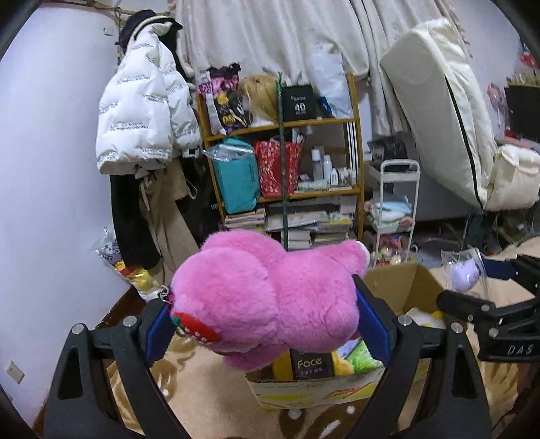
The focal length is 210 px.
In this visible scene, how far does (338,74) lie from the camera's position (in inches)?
27.89

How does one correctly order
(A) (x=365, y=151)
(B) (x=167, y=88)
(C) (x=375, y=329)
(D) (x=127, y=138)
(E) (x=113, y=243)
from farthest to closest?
(A) (x=365, y=151), (E) (x=113, y=243), (B) (x=167, y=88), (D) (x=127, y=138), (C) (x=375, y=329)

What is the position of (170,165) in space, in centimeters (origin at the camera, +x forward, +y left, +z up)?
(87.5, 45.0, 25.5)

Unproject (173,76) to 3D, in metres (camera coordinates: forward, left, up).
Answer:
(0.650, 0.387, 0.597)

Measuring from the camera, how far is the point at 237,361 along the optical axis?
0.091m

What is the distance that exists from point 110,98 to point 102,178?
0.511 metres

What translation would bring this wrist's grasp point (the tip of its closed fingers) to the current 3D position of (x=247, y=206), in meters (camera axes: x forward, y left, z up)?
(0.807, 0.086, 0.095)

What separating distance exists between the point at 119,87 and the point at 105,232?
27.56 inches

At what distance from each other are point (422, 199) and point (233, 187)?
1.198 meters

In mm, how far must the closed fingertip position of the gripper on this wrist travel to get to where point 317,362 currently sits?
137

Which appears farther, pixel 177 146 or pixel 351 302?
pixel 177 146

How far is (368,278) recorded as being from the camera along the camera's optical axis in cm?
25.8

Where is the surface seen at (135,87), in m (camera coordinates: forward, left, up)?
(0.503, 0.454, 0.458)

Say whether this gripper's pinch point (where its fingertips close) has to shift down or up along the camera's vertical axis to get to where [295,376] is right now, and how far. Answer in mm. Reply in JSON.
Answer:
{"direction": "down", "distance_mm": 131}

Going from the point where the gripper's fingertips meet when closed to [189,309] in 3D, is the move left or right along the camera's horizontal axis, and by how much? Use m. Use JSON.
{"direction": "left", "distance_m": 0.031}

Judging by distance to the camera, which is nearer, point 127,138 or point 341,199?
point 127,138

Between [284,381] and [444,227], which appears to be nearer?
[284,381]

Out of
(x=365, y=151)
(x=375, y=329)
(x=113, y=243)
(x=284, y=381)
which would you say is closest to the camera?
(x=375, y=329)

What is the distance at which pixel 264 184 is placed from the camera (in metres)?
0.923

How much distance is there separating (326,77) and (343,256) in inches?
35.83

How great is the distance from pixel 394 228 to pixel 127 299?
141.8 cm

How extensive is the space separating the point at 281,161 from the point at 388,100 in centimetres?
67.5

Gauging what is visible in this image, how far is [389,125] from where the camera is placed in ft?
2.830

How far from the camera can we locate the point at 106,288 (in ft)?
2.665

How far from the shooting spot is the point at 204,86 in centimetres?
73.5

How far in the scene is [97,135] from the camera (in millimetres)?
466

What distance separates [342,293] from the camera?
85mm
